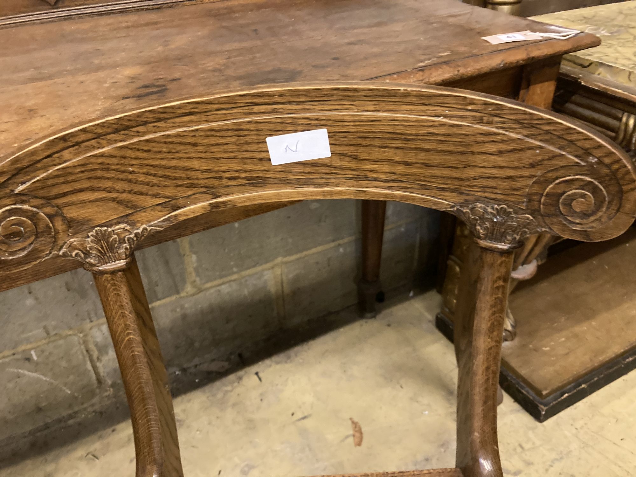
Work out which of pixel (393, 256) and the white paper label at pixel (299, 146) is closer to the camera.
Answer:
The white paper label at pixel (299, 146), I think.
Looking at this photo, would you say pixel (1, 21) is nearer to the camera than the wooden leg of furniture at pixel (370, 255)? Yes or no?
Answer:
Yes.
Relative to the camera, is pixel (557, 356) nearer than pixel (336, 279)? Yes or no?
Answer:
Yes.
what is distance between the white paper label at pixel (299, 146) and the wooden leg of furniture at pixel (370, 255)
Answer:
0.79m or so.
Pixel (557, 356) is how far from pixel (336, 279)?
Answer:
About 0.43m.
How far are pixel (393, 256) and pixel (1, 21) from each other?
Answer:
approx 0.83m
